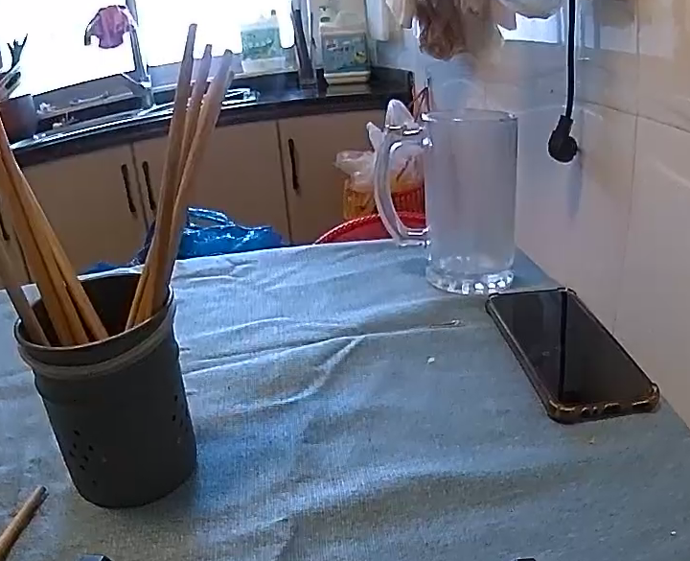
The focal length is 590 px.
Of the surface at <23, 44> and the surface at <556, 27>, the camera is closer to the surface at <556, 27>.
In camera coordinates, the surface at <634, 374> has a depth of 0.357 m.
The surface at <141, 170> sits 1.430 m from the camera.
